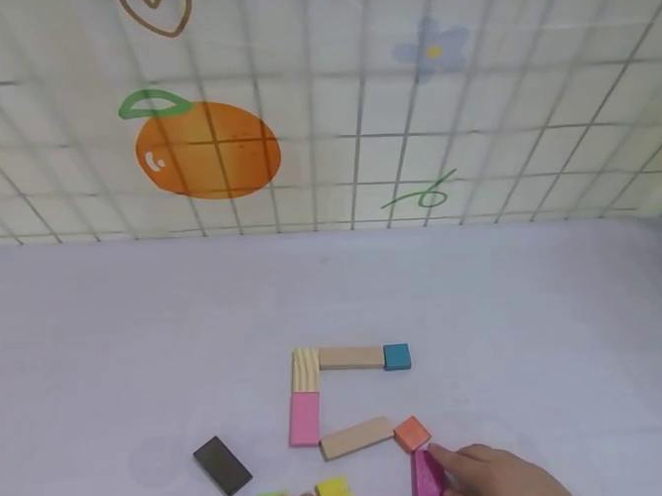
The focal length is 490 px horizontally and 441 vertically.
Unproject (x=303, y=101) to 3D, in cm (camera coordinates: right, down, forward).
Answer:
(-2.7, -16.3, 50.5)

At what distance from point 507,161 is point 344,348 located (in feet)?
1.036

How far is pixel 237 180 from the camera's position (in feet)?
1.986

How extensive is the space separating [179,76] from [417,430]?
0.453 metres

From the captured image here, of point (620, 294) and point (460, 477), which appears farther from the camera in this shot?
point (620, 294)

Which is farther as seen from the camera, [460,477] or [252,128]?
[252,128]

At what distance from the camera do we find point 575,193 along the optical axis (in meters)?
0.660

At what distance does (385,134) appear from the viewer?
0.544 meters

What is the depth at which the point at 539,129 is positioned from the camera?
55.1 cm

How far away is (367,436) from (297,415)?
0.263ft

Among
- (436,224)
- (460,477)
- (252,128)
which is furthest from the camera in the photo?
(436,224)

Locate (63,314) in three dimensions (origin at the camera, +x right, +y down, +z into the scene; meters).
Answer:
(-0.331, 0.091, 0.612)

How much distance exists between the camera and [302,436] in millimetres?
507

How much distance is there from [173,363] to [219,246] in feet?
0.648

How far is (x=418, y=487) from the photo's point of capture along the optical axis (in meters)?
0.469

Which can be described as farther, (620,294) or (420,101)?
(620,294)

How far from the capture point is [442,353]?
0.563 meters

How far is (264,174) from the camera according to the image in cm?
59.8

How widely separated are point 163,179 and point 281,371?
0.938 feet

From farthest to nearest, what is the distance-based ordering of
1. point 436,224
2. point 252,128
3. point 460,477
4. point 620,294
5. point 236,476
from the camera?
point 436,224
point 620,294
point 252,128
point 236,476
point 460,477

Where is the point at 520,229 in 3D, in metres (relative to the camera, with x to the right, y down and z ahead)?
(0.269, -0.028, 0.695)

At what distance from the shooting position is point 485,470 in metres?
0.411

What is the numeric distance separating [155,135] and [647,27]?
1.586 ft
